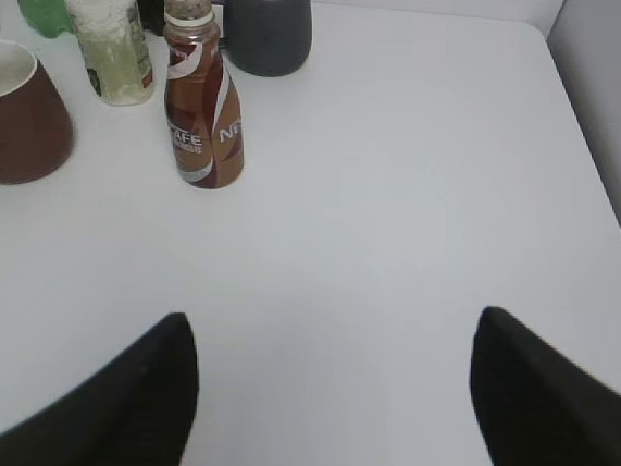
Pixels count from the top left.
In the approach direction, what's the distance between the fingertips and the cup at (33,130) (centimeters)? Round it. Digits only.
30
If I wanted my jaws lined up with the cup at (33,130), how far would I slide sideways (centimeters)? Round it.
left: 22
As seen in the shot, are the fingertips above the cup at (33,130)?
no
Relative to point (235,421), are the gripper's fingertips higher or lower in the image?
higher
